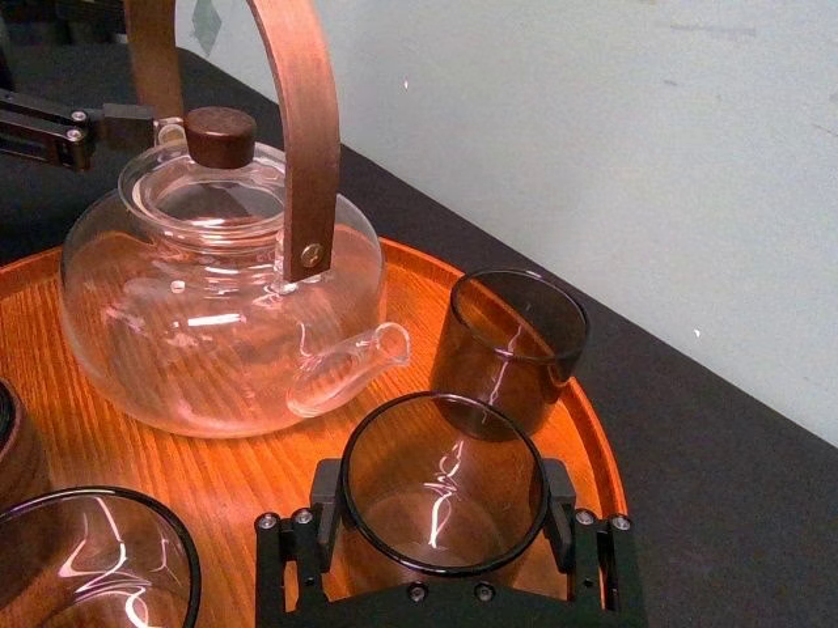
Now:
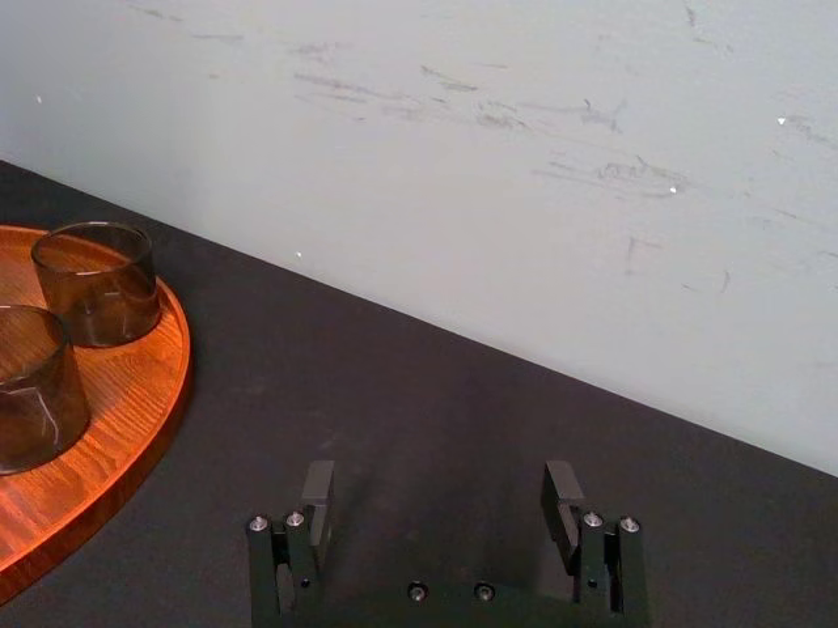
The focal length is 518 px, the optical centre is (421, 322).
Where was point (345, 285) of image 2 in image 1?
[759, 392]
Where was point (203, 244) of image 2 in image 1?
[562, 286]
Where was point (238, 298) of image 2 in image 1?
[627, 385]
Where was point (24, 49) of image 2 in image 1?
[413, 28]
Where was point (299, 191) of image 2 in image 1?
[744, 256]
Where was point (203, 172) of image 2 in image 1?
[595, 200]
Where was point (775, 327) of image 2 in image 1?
out of view
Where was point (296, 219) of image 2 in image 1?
[719, 289]
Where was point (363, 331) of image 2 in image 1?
[818, 488]
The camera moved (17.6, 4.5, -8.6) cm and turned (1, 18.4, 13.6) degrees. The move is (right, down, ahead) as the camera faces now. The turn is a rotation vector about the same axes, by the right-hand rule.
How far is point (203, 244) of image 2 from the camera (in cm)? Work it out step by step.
In image 1: (562, 286)
Lens distortion: small
Without the rotation = (562, 286) rotated by (-1, -18.4, -13.6) degrees = (383, 284)
Parallax in x = 383 - 203 = 180 px
Pixels from centre = 383 - 421 = -38 px
Depth = (focal length * move right - pixels from centre * move ahead) / parallax = (518 * 17.6 - (-38) * (-8.6)) / 180 = (9116.8 - 326.8) / 180 = 8790 / 180 = 48.8 cm
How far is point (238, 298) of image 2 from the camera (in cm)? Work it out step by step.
In image 1: (627, 385)
Lens distortion: small
Without the rotation = (627, 385) rotated by (-1, -18.4, -13.6) degrees = (462, 361)
Parallax in x = 462 - 238 = 224 px
Pixels from centre = 462 - 421 = 41 px
Depth = (focal length * move right - pixels from centre * move ahead) / parallax = (518 * 17.6 - 41 * (-8.6)) / 224 = (9116.8 - (-352.6)) / 224 = 9469.4 / 224 = 42.3 cm
